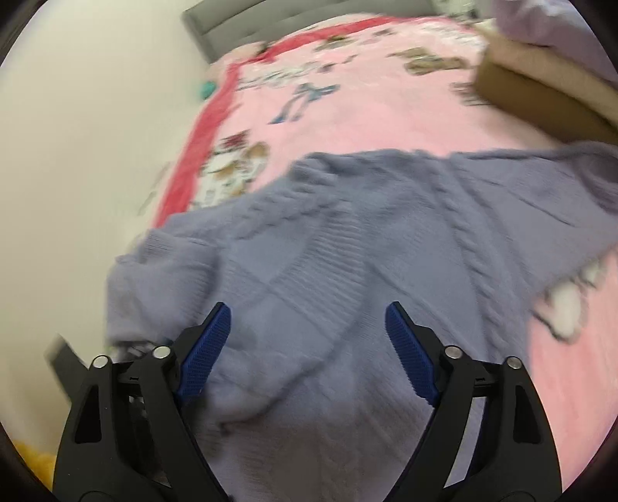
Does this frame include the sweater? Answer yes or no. yes
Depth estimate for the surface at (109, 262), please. 538 mm
